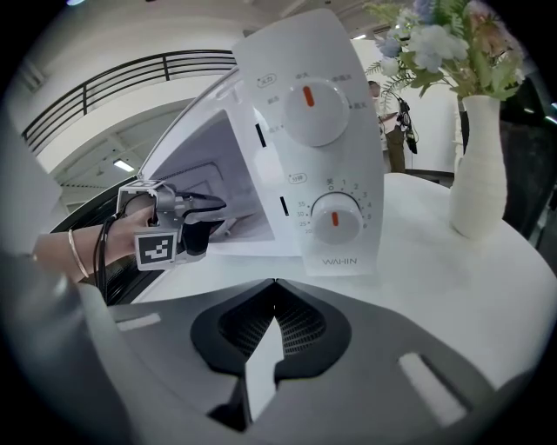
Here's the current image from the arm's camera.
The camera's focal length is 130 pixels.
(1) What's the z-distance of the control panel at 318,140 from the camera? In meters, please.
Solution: 0.064 m
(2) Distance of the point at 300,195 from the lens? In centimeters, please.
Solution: 10.1 cm
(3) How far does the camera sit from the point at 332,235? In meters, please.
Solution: 0.097 m
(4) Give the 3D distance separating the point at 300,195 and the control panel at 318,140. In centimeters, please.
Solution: 4.5 cm
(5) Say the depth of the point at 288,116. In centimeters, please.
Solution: 6.0 cm
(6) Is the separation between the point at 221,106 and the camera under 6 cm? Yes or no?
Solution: no
